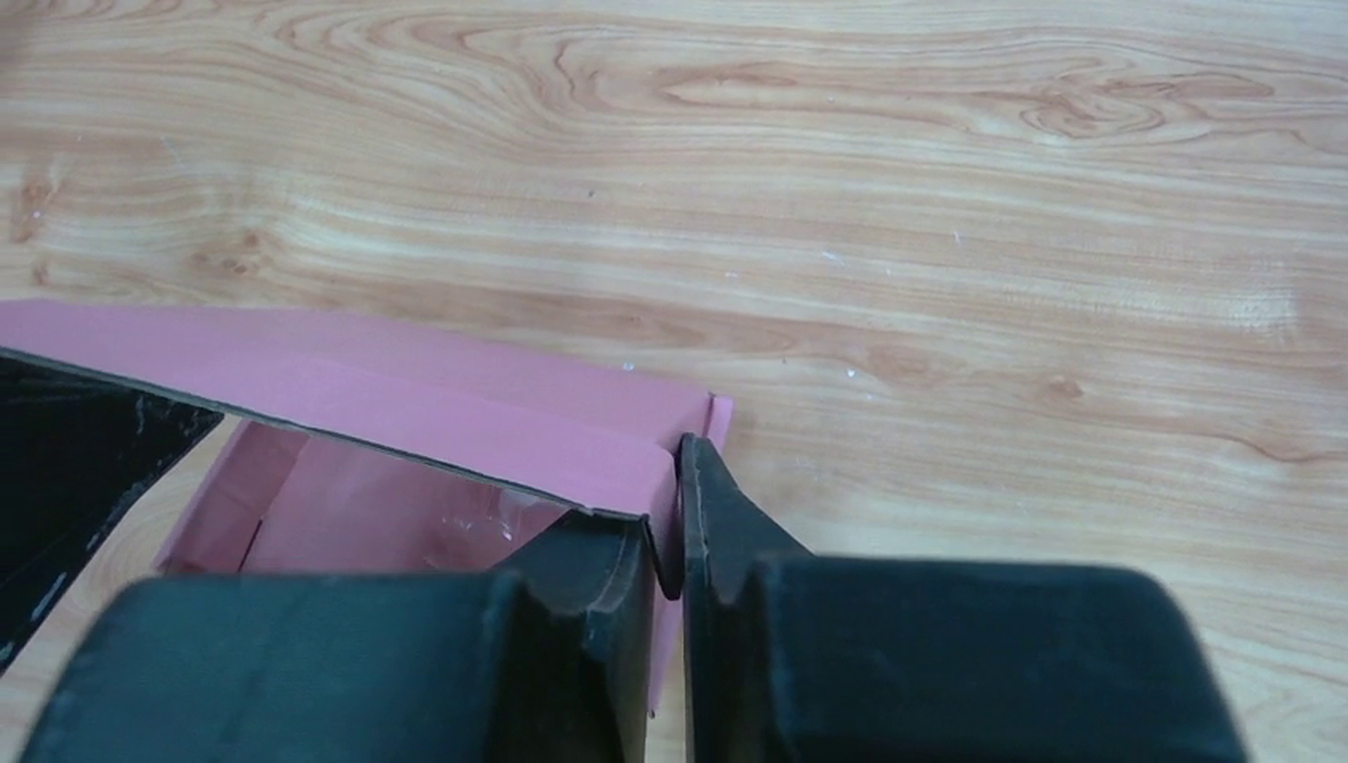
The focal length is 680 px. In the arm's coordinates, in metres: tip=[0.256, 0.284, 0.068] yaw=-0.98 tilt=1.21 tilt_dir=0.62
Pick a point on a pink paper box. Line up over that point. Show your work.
Pink paper box: pixel (423, 441)
Going straight down, the gripper lands at: (666, 500)
Gap right in the picture ≈ -0.024 m
Gap up in the picture ≈ -0.008 m, after correcting for the viewing angle (in raw pixels, the point is above the landing spot)
Picture right, in the arm's axes = (cos(yaw), sin(yaw)) = (cos(-0.98), sin(-0.98)) = (0.557, -0.830)
Picture up, in the arm's axes = (-sin(yaw), cos(yaw)) = (0.830, 0.557)
Move = gap right * picture right + gap up * picture up = -0.024 * (0.557, -0.830) + (-0.008) * (0.830, 0.557) = (-0.020, 0.015) m
New position = tip + move = (0.256, 0.284) + (-0.020, 0.015) = (0.236, 0.299) m
Distance to move = sqrt((-0.020)^2 + 0.015^2) = 0.025 m
Lined up before moving (within 0.02 m)? 0.025 >= 0.02, so no
